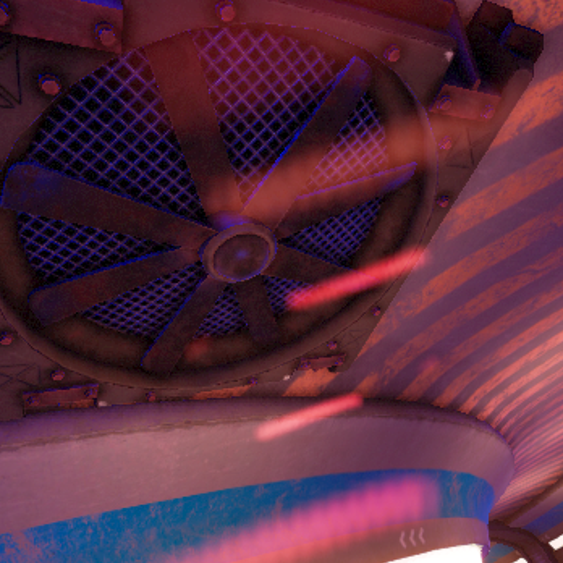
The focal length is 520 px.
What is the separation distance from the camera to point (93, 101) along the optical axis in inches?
201

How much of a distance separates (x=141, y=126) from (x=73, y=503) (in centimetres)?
611

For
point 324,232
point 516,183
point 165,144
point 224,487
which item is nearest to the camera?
point 165,144

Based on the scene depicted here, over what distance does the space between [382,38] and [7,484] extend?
759 centimetres

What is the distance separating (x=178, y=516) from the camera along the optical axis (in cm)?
928

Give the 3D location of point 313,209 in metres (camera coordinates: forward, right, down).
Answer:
(6.57, 0.42, -0.84)

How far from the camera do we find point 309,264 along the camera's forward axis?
700 centimetres

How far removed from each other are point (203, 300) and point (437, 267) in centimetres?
510

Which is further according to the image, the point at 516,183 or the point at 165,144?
the point at 516,183

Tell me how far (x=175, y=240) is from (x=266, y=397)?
16.3 ft

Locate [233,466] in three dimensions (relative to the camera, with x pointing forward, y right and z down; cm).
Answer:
(962, -90, 358)

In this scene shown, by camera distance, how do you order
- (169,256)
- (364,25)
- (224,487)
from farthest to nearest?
(224,487)
(169,256)
(364,25)

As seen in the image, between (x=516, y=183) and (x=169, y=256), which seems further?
(x=516, y=183)

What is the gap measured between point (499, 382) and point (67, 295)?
1339 centimetres

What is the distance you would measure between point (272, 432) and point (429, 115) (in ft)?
21.4

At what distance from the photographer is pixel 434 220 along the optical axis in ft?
22.6

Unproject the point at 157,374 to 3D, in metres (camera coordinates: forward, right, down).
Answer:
(7.50, -1.75, 1.38)

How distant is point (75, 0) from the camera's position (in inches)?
153

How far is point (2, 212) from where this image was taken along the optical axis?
17.8 ft

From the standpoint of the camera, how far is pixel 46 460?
305 inches

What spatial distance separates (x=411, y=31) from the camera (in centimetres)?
494

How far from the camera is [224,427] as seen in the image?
9168 millimetres

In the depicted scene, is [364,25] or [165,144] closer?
[364,25]
